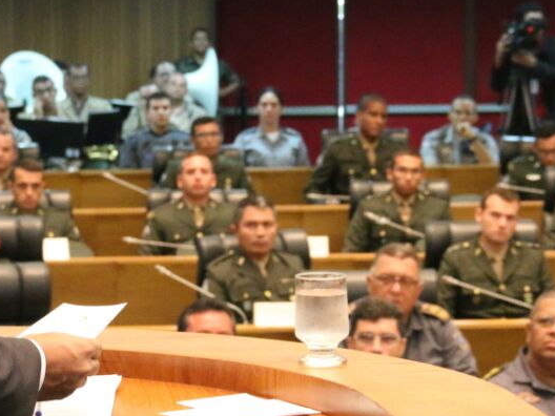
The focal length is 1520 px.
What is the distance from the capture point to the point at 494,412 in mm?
1638

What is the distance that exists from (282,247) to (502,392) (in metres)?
4.90

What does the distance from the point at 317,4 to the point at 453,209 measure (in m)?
5.45

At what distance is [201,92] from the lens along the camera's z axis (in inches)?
493

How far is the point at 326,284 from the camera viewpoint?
79.8 inches

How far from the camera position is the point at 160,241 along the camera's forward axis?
754cm

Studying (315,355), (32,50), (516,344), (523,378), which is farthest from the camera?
(32,50)

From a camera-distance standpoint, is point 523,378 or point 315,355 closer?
point 315,355

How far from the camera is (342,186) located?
9.16 metres

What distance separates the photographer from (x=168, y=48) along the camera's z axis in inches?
518

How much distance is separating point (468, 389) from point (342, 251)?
20.1 ft

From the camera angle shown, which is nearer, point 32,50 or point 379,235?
point 379,235

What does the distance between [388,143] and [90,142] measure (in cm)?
213

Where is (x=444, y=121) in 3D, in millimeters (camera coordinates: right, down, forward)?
(1496, -779, 13635)

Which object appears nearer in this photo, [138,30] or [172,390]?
[172,390]

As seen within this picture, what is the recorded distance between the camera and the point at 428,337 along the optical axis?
5113mm

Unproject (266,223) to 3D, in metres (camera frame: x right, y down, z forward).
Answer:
(-0.05, 0.06, 6.29)

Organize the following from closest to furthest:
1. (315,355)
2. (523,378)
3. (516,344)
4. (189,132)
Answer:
(315,355)
(523,378)
(516,344)
(189,132)

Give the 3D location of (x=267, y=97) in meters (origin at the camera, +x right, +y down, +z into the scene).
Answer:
(-0.07, -0.76, 10.43)

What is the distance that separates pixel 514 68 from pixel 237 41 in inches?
121

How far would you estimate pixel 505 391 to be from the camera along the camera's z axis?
1800 mm

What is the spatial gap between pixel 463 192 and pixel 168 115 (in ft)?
6.85

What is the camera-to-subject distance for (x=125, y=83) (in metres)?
13.3
